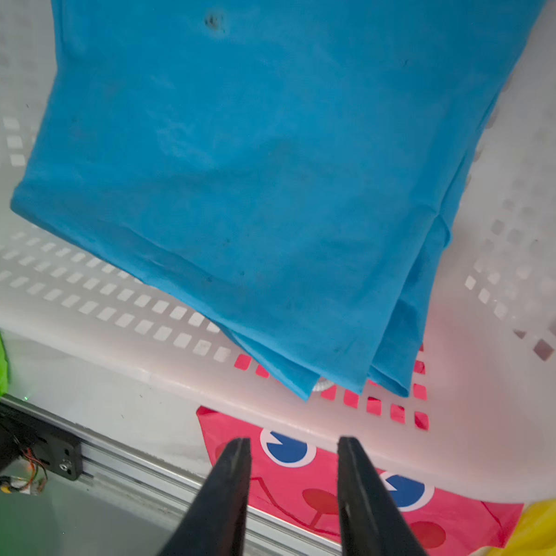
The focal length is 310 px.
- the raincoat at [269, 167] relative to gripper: left: 1 in, up: 3 in, forward: 4 in
